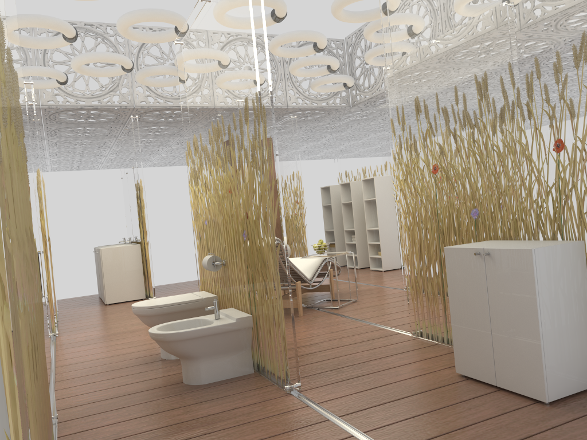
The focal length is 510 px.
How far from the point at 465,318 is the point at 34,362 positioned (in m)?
2.12

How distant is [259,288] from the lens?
3064 mm

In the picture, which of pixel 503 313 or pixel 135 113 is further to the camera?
pixel 135 113

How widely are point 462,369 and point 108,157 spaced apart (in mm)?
10892

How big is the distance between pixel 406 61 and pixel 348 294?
3.15 metres

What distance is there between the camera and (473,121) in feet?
10.0

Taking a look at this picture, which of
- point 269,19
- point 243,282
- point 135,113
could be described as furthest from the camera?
point 135,113

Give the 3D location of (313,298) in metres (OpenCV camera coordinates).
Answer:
(0.24, 0.92, 6.00)

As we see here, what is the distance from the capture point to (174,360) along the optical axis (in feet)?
12.4

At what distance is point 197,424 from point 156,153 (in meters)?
10.3

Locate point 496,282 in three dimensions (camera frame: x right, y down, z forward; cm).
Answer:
(101, 31, 254)

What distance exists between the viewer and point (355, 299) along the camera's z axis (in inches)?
222

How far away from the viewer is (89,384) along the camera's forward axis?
11.1 ft

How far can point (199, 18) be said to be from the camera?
3699 mm

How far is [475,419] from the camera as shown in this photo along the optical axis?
227 cm

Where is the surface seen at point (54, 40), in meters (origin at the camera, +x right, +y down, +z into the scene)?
(-2.50, -1.88, 5.31)

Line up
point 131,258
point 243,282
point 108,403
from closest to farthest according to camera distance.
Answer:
point 108,403 → point 243,282 → point 131,258

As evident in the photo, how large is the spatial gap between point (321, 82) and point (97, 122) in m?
3.65

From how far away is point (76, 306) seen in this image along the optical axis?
7250mm

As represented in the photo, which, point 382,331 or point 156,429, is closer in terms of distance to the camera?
point 156,429

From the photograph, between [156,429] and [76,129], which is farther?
[76,129]

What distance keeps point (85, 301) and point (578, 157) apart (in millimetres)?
7116

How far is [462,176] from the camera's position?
318 cm
